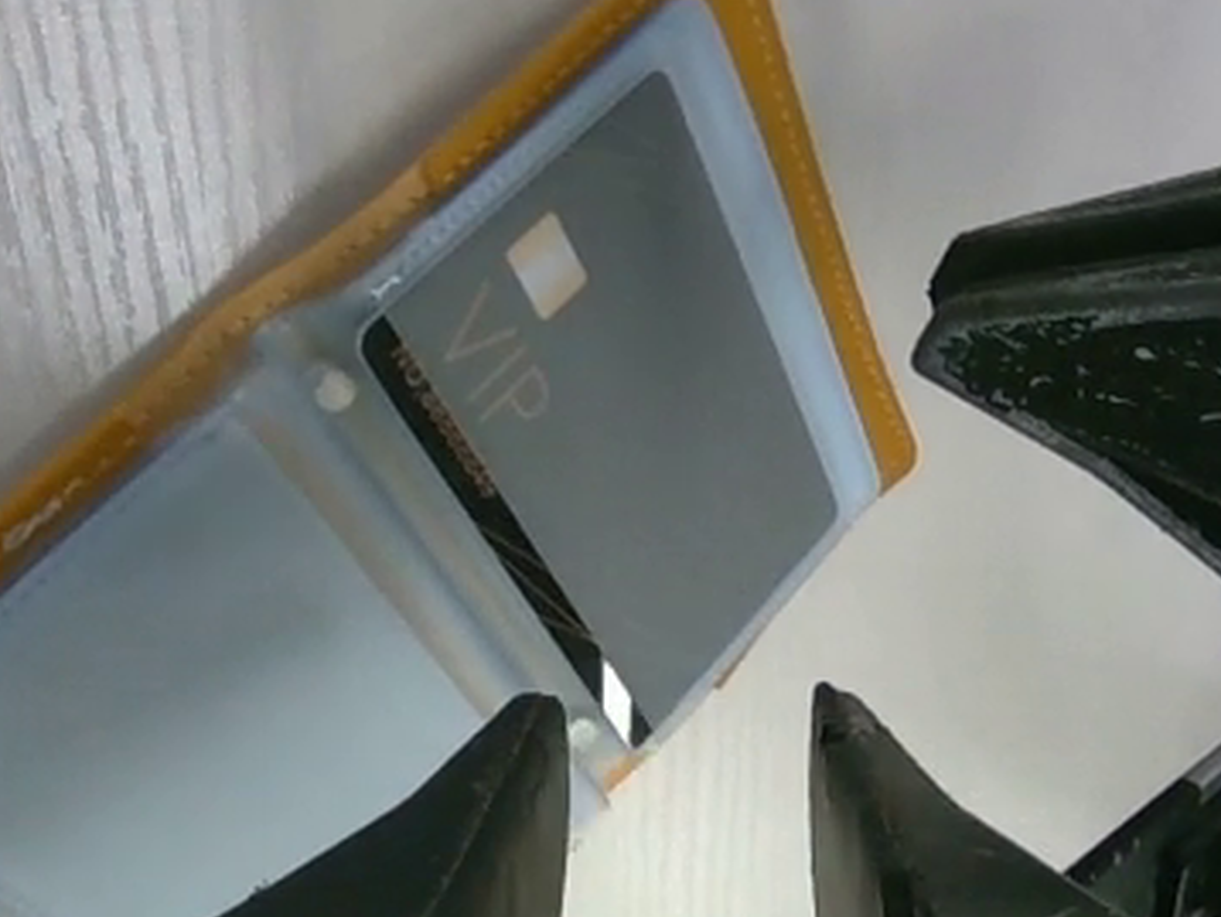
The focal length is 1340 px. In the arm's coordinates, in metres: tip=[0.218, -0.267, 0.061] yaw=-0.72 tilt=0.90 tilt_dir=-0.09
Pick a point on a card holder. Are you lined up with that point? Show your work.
Card holder: pixel (540, 431)
Going straight down, the gripper lands at: (479, 624)
Gap right in the image ≈ 0.011 m
Gap up in the image ≈ 0.024 m
Image right, in the arm's axes = (cos(yaw), sin(yaw)) = (cos(-0.72), sin(-0.72)) = (0.752, -0.659)
Image up, in the arm's axes = (-sin(yaw), cos(yaw)) = (0.659, 0.752)
Move = gap right × image right + gap up × image up = 0.011 × (0.752, -0.659) + 0.024 × (0.659, 0.752) = (0.024, 0.011) m
Goal = tip + move = (0.218, -0.267) + (0.024, 0.011) = (0.242, -0.256) m
Length of the move = √(0.024² + 0.011²) = 0.026 m
Lined up (within 0.02 m)? 0.026 ≥ 0.02, so no
